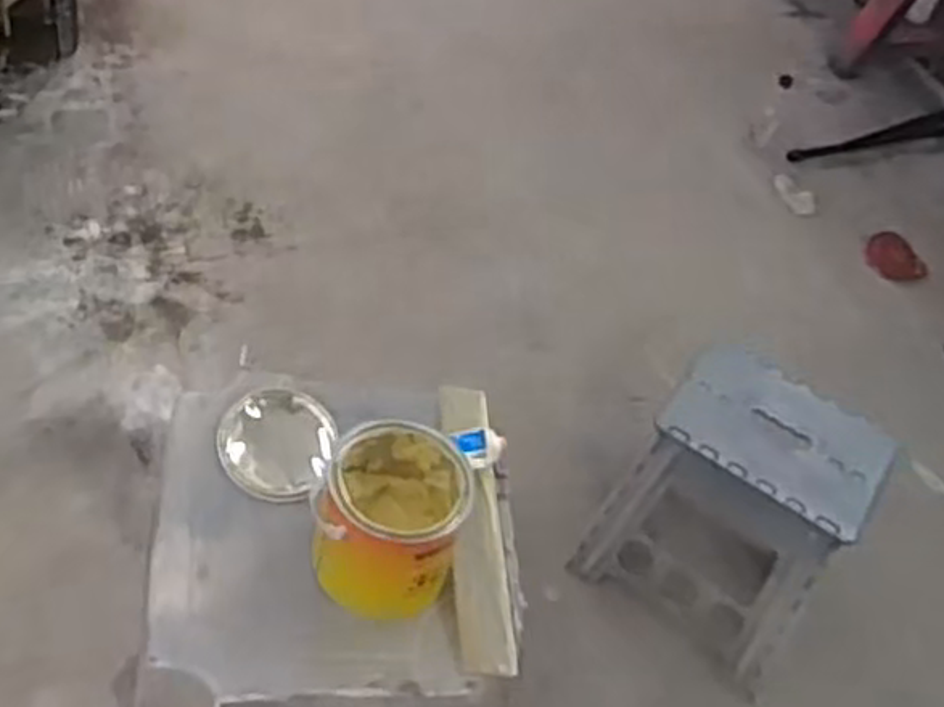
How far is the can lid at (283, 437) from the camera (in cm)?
138.1
